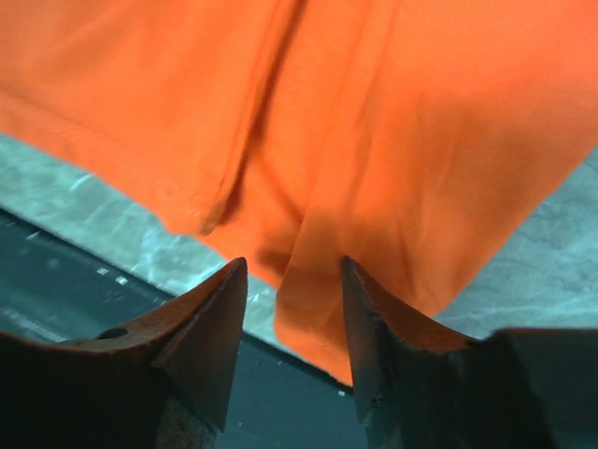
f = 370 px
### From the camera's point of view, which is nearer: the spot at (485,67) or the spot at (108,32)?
the spot at (485,67)

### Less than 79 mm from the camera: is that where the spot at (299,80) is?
no

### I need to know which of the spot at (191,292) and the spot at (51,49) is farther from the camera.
the spot at (51,49)

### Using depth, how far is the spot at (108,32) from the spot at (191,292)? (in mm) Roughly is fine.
102 mm

